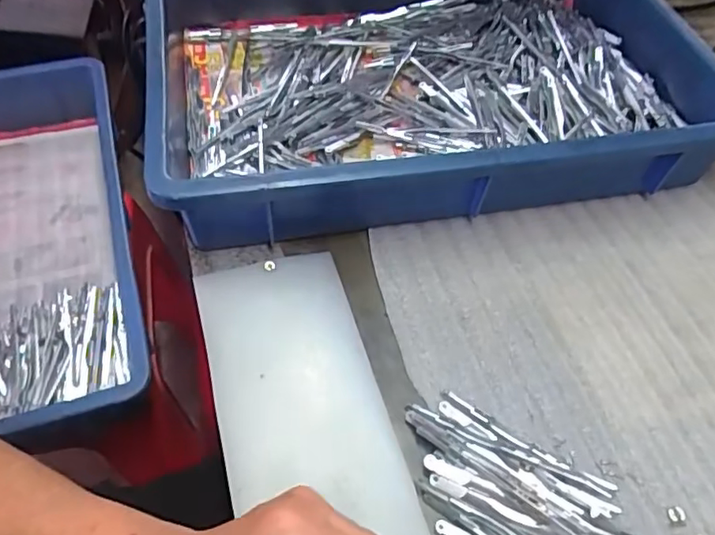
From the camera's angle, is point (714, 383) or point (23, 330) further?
point (23, 330)

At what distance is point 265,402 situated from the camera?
351 mm

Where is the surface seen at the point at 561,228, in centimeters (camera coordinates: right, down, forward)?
(15.8, -3.0, 44.8)

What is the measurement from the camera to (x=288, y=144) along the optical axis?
464 millimetres

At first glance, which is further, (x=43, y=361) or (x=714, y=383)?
(x=43, y=361)

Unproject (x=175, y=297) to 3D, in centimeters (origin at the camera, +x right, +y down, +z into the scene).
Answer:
(-24.2, 3.9, 78.4)

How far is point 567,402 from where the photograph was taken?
0.361 meters

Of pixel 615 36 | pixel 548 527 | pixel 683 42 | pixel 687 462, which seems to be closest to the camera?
pixel 548 527

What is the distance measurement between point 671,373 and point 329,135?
0.302m

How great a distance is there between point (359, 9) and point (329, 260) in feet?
1.029

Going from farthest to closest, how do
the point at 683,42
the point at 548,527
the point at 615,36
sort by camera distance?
the point at 615,36 > the point at 683,42 > the point at 548,527

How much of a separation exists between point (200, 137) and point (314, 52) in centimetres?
13.9

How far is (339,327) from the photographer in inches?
14.80

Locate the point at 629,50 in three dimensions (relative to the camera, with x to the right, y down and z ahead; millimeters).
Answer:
(254, -203, 531)

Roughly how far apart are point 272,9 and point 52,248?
0.342 metres

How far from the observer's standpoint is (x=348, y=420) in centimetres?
34.3

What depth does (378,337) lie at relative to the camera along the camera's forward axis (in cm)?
38.3

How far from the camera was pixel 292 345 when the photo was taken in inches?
14.52

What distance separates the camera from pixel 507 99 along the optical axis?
1.587ft

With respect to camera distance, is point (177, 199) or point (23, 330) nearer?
point (177, 199)

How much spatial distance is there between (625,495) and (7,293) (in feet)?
1.879

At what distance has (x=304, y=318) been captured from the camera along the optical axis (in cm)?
37.9

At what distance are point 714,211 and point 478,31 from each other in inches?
10.50
